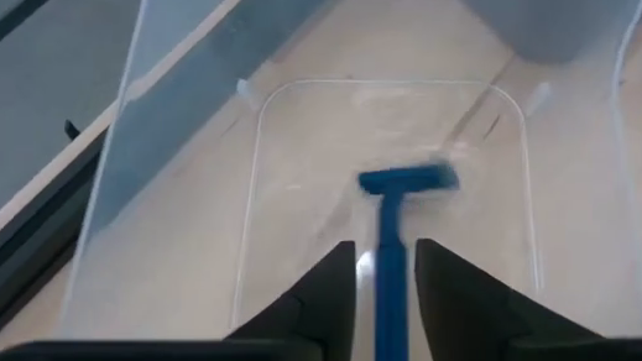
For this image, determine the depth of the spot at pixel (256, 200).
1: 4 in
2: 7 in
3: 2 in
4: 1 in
2: 7 in
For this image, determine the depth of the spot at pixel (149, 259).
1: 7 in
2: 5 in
1: 7 in
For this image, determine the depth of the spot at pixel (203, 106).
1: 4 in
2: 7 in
2: 7 in
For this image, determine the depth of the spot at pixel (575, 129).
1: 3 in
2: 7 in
2: 7 in
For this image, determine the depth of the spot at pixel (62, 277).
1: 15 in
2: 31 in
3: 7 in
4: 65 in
3: 7 in
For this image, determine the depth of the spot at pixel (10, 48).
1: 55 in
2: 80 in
1: 55 in
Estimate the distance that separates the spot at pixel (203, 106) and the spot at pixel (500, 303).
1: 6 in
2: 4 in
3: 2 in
1: 6 in
